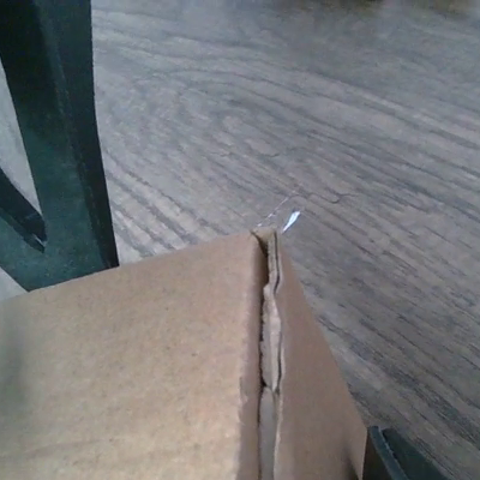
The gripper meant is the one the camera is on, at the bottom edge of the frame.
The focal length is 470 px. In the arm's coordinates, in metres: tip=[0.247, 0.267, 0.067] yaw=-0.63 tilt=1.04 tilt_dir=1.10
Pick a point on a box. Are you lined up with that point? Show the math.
Box: pixel (147, 417)
Spot straight below the gripper: (289, 457)
Error right in the picture ≈ -0.007 m
Error up in the picture ≈ -0.005 m, ignoring height (the point only appears above the landing spot because of the viewpoint)
Picture right, in the arm's axes = (cos(yaw), sin(yaw)) = (cos(-0.63), sin(-0.63)) = (0.808, -0.589)
Picture up, in the arm's axes = (-sin(yaw), cos(yaw)) = (0.589, 0.808)
Move = error right × picture right + error up × picture up = -0.007 × (0.808, -0.589) + (-0.005) × (0.589, 0.808) = (-0.009, 0.000) m
Goal = tip + move = (0.247, 0.267) + (-0.009, 0.000) = (0.238, 0.267) m
Length of the move = √((-0.009)² + 0.000²) = 0.009 m
Lined up (within 0.02 m)? 0.009 < 0.02, so yes
